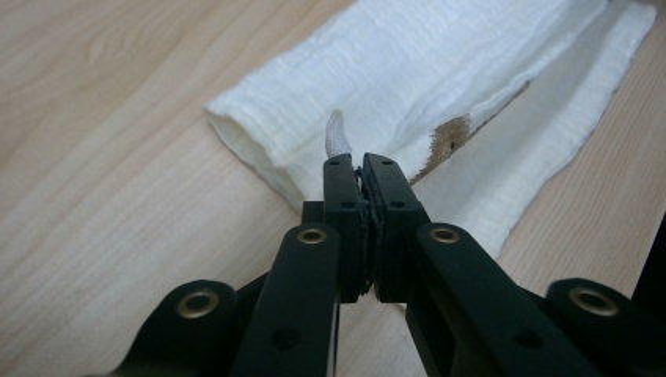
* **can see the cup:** false
